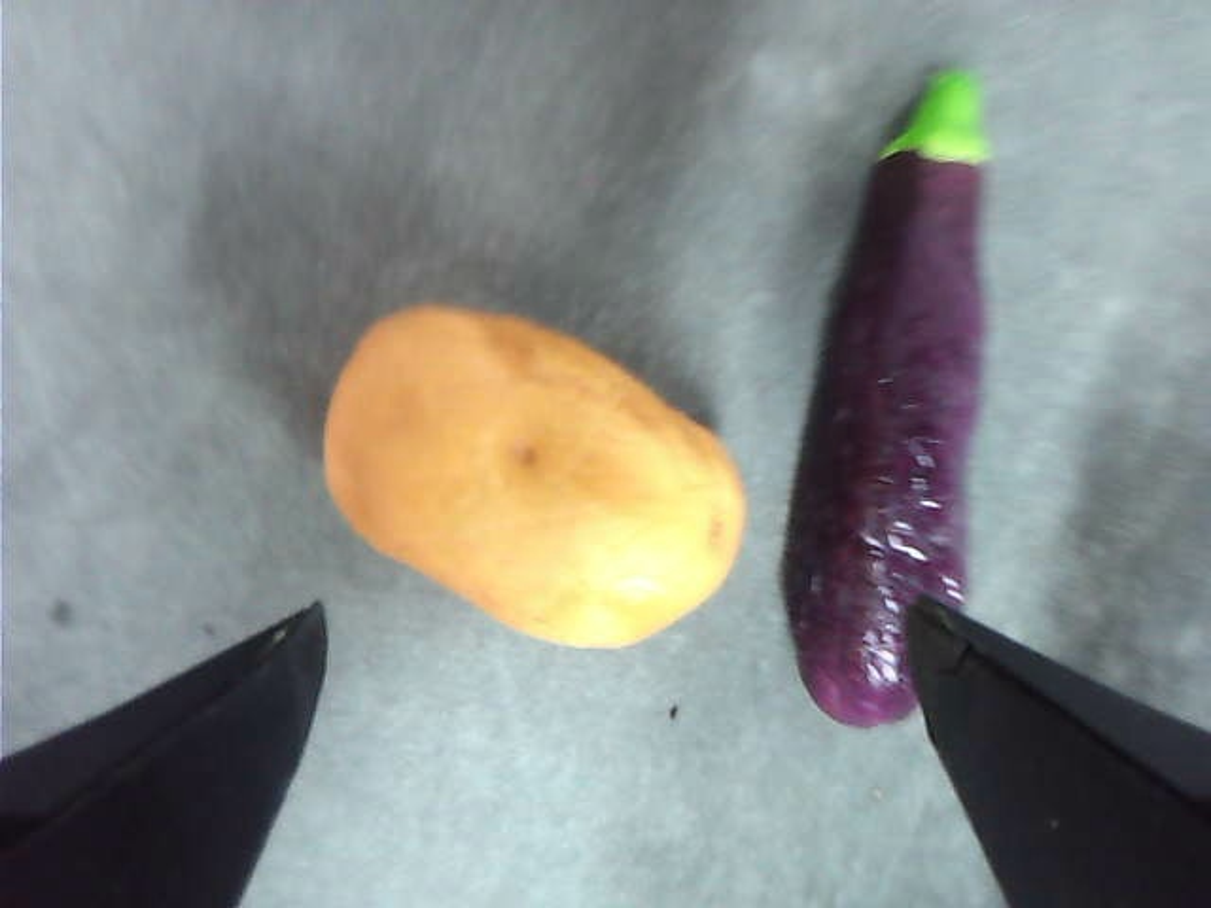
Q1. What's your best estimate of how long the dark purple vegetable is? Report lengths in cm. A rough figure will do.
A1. At full length, the dark purple vegetable measures close to 15 cm.

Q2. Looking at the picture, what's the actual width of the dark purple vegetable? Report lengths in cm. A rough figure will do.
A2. For the dark purple vegetable, the width is 4 cm.

